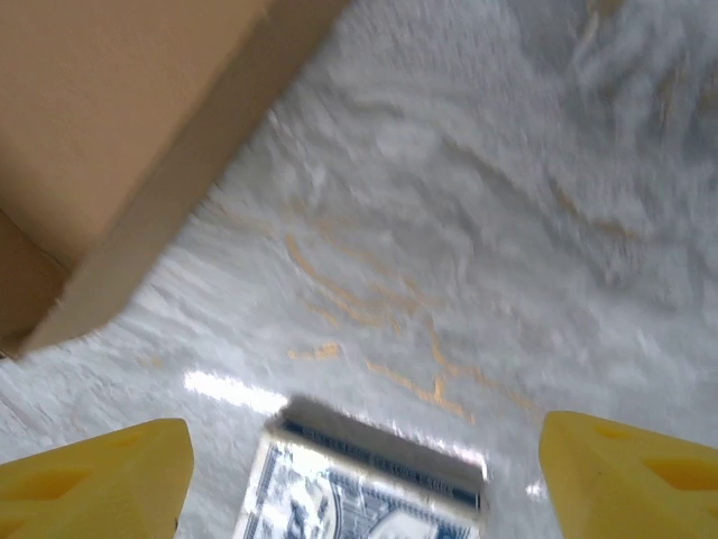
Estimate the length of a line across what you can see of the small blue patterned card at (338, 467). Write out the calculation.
Real span ≈ 9.2 cm
Edge pixels: (251, 467), (485, 467)
Span in the image = 485 - 251 = 234 px
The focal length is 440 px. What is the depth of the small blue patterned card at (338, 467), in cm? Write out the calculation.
Distance = focal length * real span / span in the image = 440 * 9.2 / 234 = 17.3 cm
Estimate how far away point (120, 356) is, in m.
0.204
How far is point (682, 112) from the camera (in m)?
0.148
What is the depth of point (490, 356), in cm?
16.8
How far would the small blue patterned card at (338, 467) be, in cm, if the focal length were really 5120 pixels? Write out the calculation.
Distance = focal length * real span / span in the image = 5120 * 9.2 / 234 = 201.3 cm
